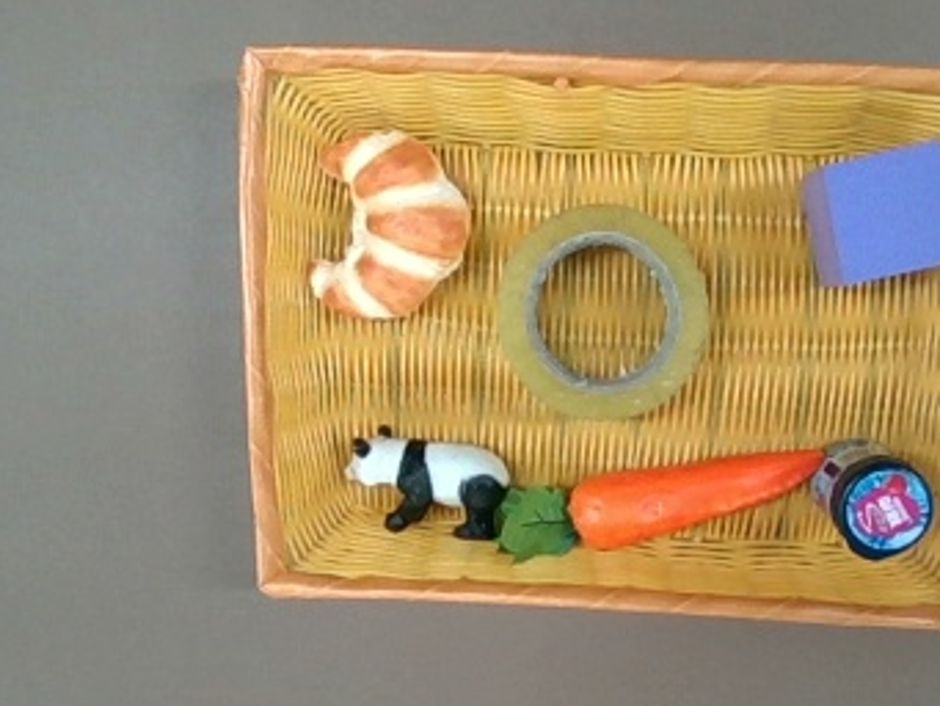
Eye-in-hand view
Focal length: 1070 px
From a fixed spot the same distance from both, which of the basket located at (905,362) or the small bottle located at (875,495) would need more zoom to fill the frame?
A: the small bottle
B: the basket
A
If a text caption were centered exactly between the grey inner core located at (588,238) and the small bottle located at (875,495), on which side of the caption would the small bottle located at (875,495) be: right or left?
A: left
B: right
B
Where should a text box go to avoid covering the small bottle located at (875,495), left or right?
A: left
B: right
A
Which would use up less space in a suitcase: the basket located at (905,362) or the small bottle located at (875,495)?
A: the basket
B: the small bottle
B
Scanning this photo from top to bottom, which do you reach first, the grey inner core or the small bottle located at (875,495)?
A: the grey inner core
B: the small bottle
A
